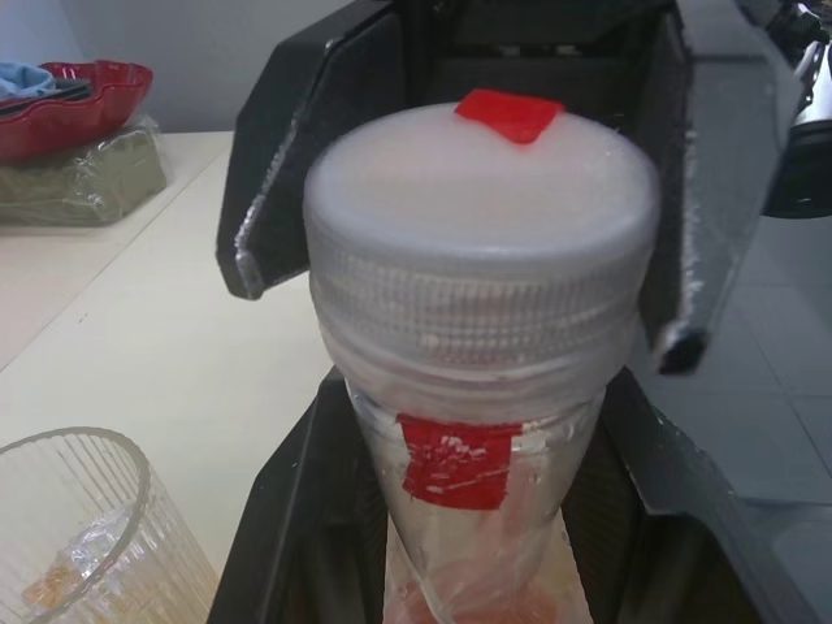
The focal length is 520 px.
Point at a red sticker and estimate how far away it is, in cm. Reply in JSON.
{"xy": [518, 117], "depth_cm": 5.8}
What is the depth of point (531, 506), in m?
0.06
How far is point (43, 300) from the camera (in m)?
0.38
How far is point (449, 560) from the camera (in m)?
0.07
